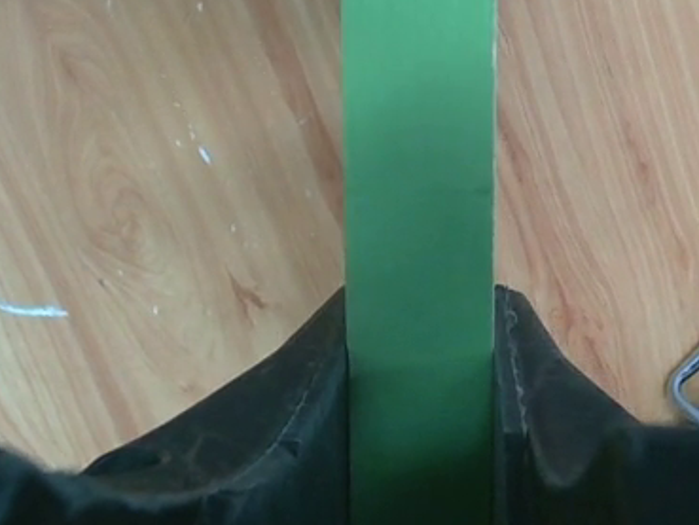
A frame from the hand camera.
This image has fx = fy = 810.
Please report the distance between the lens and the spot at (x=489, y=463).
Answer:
Approx. 11.2 cm
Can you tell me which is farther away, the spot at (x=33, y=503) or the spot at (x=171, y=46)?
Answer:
The spot at (x=171, y=46)
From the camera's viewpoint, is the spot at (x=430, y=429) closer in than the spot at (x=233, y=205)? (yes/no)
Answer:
Yes
